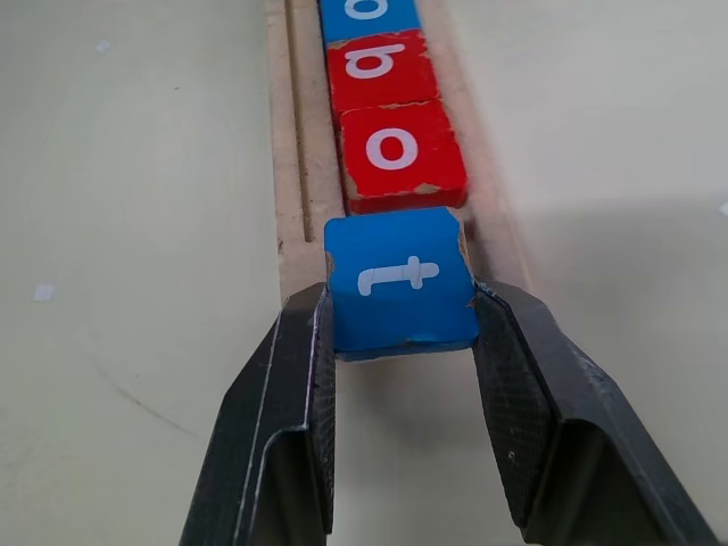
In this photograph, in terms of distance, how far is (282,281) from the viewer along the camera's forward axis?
0.116 m

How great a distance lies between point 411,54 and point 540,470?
120mm

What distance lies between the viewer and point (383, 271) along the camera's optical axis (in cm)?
9.7

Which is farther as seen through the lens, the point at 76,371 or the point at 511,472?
the point at 76,371

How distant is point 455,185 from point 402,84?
1.50 inches

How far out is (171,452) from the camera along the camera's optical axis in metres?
0.105

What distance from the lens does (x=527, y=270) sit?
11.4cm

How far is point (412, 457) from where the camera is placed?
0.086m

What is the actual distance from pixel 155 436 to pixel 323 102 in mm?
105

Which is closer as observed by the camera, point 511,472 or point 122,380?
point 511,472

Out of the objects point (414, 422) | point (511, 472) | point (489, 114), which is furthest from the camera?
point (489, 114)

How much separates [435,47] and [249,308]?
104 mm

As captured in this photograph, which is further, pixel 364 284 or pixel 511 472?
pixel 364 284

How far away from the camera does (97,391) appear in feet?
0.370

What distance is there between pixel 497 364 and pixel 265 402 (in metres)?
0.040

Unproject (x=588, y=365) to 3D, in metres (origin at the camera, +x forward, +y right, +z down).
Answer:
(0.064, 0.033, 0.013)

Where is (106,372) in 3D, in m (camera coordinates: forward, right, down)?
(0.115, -0.065, 0.026)

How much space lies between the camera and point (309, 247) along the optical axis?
0.389 ft

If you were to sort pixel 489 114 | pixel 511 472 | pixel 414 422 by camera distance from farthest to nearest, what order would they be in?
pixel 489 114 > pixel 414 422 > pixel 511 472

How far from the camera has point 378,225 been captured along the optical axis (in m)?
0.102

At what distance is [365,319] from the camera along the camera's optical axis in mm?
93

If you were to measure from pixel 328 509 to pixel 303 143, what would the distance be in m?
0.100

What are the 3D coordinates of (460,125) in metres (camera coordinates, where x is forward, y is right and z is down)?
(0.132, 0.030, -0.043)
